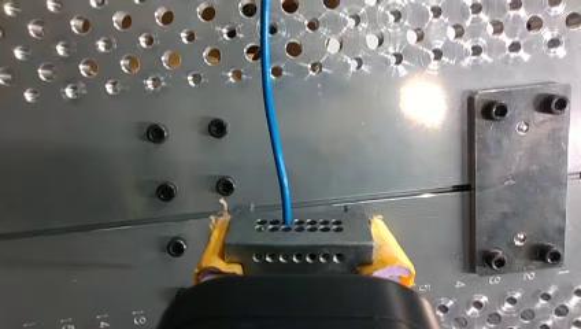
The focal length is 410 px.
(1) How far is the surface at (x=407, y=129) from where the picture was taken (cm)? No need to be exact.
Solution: 21 cm
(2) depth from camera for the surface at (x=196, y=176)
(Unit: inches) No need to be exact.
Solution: 8 in
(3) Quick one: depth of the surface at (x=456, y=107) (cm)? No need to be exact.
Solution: 21 cm
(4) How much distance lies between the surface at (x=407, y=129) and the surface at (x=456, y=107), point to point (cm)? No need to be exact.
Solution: 3 cm
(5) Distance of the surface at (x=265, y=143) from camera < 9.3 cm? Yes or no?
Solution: No
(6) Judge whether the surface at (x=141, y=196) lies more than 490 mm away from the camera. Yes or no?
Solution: No
